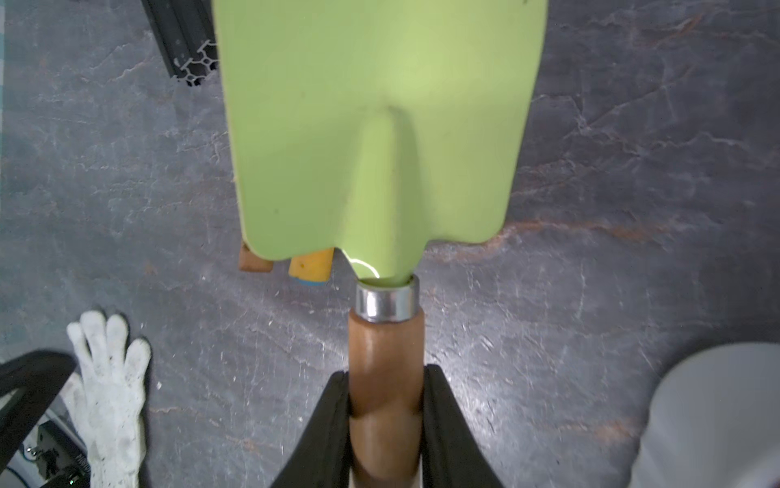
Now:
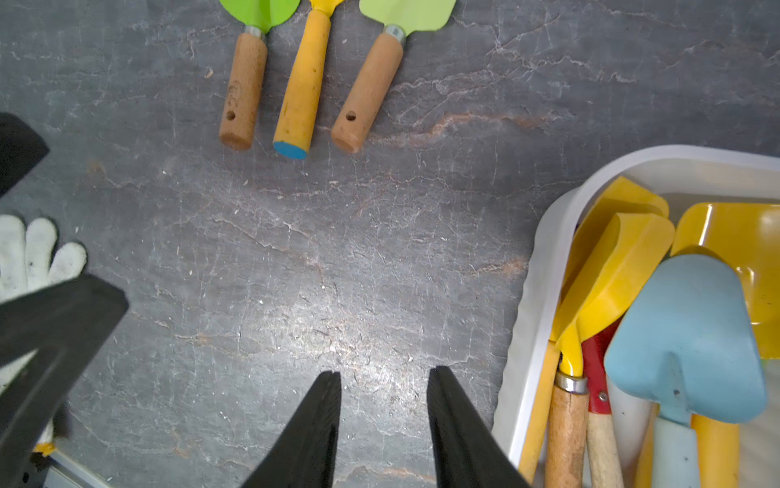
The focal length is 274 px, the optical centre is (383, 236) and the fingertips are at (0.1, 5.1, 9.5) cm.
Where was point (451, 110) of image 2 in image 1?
[513, 216]
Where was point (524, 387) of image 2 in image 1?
out of view
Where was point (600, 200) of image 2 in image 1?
out of view
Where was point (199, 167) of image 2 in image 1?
[233, 274]
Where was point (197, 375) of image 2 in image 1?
[248, 479]
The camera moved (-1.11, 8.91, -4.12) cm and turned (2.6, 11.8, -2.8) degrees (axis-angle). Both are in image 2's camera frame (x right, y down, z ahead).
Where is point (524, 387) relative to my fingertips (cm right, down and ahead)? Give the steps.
In image 1: out of view, so can't triangulate
Depth by eye ~ 14.4 cm
Right of the camera ~ 7.4 cm
Down from the camera ~ 7.4 cm
From the fingertips = (right, down, depth) - fingertips = (7.4, 7.4, 14.4) - (0.1, 5.1, 9.5) = (7.3, 2.3, 4.9) cm
Would the fingertips close on that exact spot? no
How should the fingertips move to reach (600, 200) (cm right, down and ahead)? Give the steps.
In image 1: out of view, so can't triangulate
Depth by eye ~ 14.4 cm
Right of the camera = (x - centre x) * depth / focal length = (600 - 383) * 14.4 / 274 = 11.4 cm
Down from the camera = (y - centre y) * depth / focal length = (200 - 236) * 14.4 / 274 = -1.9 cm
From the fingertips = (right, down, depth) - fingertips = (11.4, -1.9, 14.4) - (0.1, 5.1, 9.5) = (11.3, -7.0, 4.9) cm
Would the fingertips close on that exact spot? no
